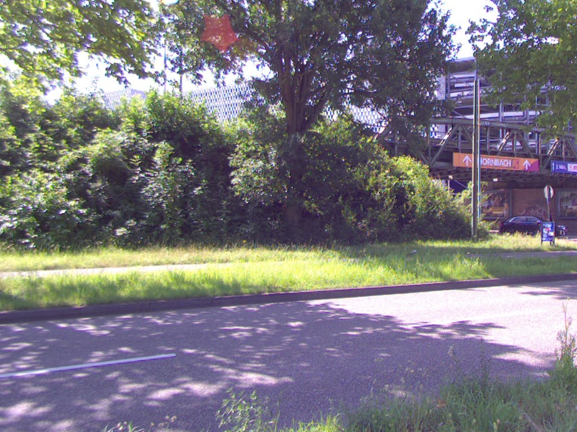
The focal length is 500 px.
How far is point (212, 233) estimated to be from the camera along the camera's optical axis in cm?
2147

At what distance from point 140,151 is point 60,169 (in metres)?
3.71

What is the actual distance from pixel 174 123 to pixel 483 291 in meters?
18.7

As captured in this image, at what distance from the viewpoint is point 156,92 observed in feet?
86.9

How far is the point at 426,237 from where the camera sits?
79.1ft

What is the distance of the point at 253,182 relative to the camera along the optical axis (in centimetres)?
2233

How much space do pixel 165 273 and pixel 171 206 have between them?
1111 cm

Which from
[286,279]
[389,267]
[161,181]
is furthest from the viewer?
[161,181]

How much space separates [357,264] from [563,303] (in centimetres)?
495

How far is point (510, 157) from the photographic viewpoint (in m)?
38.4

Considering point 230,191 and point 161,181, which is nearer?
point 161,181

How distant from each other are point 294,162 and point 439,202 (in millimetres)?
8948

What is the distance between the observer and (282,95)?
878 inches

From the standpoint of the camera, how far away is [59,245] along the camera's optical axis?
62.9ft

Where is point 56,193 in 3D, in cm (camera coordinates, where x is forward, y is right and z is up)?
(2070, -872, 83)

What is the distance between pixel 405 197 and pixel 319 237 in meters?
6.15

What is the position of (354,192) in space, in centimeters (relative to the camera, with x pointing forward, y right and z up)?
(2598, 344, 121)

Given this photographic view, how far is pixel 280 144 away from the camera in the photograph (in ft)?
68.0

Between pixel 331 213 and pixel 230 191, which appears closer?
pixel 230 191

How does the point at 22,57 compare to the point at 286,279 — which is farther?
the point at 22,57

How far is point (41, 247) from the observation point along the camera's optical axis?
18532 millimetres

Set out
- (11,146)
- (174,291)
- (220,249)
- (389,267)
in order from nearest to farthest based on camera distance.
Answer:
(174,291), (389,267), (220,249), (11,146)

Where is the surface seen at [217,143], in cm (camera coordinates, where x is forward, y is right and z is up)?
(2610, -348, 353)
